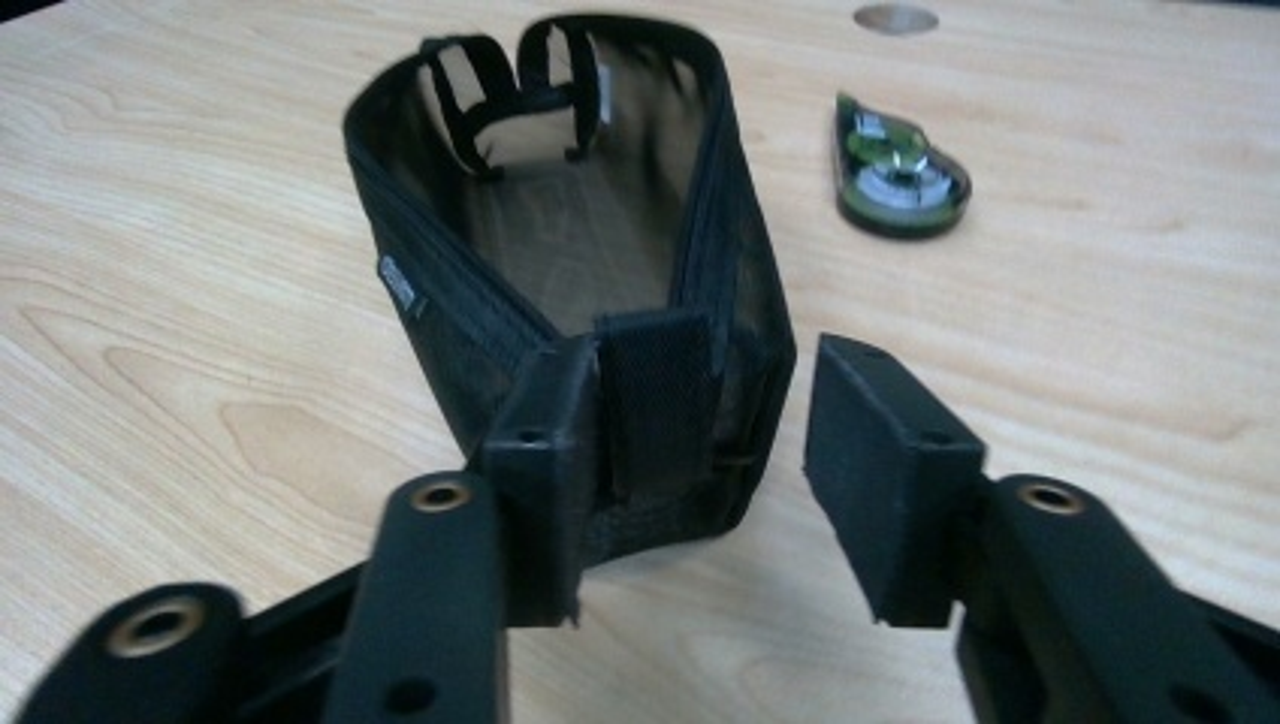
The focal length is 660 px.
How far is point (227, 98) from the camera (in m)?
0.356
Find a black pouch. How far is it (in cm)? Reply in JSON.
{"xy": [575, 273], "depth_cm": 23.7}
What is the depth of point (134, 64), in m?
0.394
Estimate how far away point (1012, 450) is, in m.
0.183
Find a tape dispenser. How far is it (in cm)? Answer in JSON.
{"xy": [901, 167], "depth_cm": 25.5}
